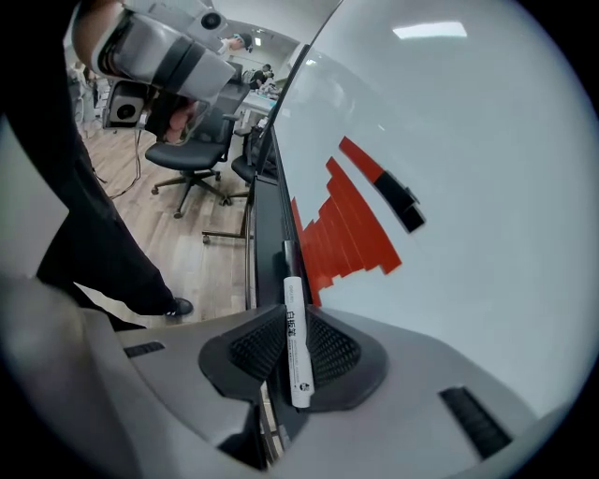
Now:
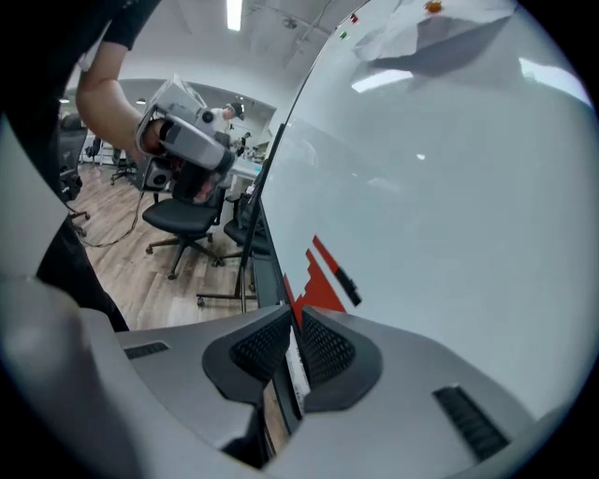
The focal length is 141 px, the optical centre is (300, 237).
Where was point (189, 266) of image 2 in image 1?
[195, 204]
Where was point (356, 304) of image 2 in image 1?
[410, 228]
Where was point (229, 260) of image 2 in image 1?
[237, 199]
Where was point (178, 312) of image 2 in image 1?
[184, 250]
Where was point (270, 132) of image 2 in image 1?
[289, 66]
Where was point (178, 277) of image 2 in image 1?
[184, 215]
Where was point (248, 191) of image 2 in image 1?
[260, 124]
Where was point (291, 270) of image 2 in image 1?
[303, 191]
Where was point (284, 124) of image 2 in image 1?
[310, 45]
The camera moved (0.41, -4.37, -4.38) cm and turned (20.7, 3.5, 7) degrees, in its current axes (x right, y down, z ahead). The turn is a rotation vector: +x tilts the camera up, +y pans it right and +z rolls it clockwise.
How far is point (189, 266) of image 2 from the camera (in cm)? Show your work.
Match in image 1: (195, 204)
Lens distortion: too large to triangulate
Depth by eye ≈ 105.8 cm
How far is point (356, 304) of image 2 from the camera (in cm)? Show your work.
Match in image 1: (410, 228)
Lens distortion: too large to triangulate
Depth by eye ≈ 10.5 cm
